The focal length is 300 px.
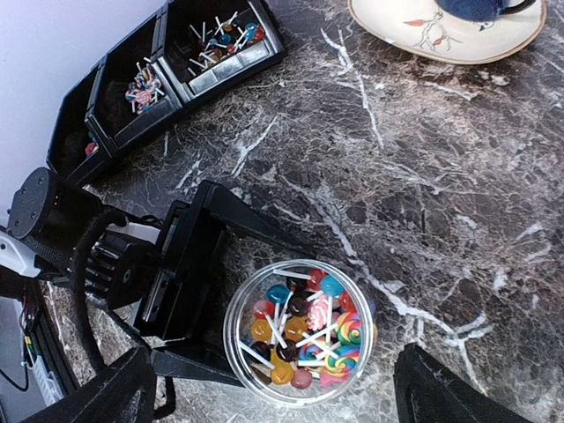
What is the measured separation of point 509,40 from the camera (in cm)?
17.2

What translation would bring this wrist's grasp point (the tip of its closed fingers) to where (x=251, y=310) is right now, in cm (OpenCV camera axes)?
(-1.4, 1.0, 8.9)

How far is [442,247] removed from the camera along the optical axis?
0.596 feet

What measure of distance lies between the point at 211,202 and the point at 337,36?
22.4 cm

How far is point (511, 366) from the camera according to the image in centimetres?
13.5

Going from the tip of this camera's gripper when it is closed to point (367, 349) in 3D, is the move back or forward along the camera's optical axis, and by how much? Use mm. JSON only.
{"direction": "forward", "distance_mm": 42}

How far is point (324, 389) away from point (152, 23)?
1.515ft

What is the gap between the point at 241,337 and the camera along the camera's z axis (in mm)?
170

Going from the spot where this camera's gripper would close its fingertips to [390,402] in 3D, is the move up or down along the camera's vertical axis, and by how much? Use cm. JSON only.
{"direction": "down", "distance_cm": 7.5}

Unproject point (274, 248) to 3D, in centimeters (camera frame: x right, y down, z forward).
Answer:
(0.1, 2.9, 23.8)

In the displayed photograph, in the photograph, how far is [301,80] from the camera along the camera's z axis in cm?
27.9

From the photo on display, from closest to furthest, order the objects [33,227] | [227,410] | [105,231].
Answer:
[105,231]
[33,227]
[227,410]

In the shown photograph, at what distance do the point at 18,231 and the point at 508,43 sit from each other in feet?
1.355

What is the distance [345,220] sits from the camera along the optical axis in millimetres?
220

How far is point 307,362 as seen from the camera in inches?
6.44

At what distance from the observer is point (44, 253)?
0.173m

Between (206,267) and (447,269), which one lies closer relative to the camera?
(447,269)

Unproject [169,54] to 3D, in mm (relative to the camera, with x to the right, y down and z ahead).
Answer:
(-112, -170, 283)

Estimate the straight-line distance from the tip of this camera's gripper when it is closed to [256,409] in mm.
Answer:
150

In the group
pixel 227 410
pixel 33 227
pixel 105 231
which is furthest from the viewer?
pixel 227 410

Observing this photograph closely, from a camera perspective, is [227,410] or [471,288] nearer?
[471,288]

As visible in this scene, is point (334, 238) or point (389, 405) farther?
point (334, 238)

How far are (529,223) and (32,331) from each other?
68.5cm

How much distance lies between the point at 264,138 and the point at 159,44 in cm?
16.6

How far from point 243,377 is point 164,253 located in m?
0.098

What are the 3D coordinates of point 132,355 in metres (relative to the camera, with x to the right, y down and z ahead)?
(-0.045, 0.046, 0.083)

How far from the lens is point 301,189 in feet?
0.797
